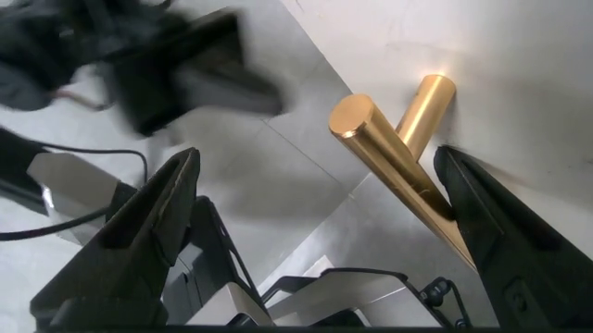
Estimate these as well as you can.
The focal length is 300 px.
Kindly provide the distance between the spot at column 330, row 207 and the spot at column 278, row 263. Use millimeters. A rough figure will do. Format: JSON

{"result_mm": 263}

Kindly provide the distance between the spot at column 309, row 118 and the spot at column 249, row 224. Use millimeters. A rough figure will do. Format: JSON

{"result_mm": 333}

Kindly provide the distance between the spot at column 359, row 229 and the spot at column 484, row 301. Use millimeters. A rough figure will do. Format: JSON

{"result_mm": 348}

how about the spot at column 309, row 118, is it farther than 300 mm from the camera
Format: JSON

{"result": true}

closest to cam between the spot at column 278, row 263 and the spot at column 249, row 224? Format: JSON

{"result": "spot at column 249, row 224"}

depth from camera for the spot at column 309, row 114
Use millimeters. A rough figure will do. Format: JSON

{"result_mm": 646}

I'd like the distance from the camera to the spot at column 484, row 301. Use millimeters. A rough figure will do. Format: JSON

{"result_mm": 617}

